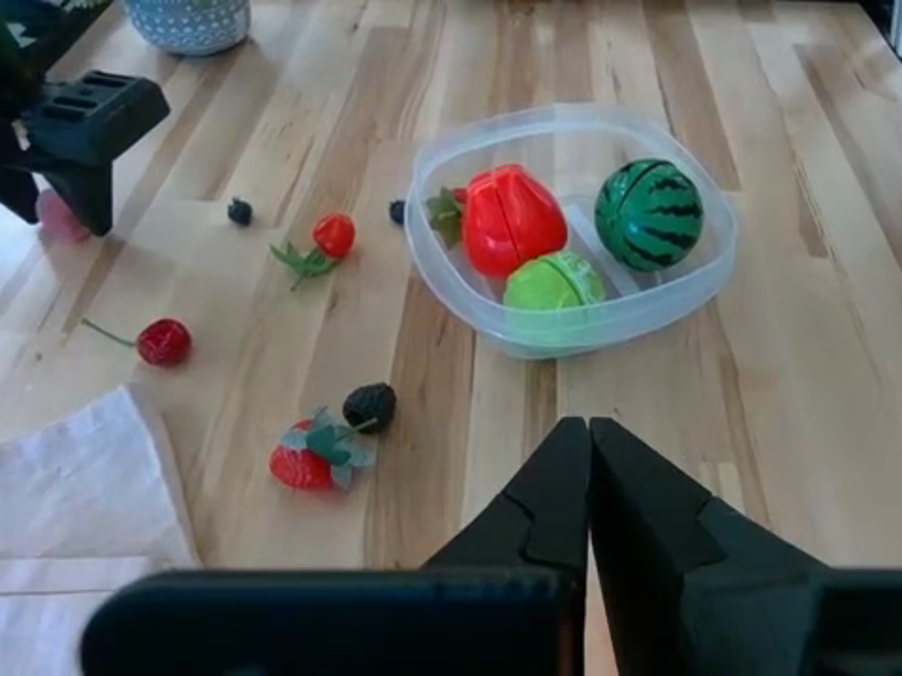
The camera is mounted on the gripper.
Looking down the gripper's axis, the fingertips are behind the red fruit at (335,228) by 269 mm.
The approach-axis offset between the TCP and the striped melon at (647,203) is 229 mm.
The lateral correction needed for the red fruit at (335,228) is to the left.
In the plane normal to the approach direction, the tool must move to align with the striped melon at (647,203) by 44 mm to the right and 16 mm up.
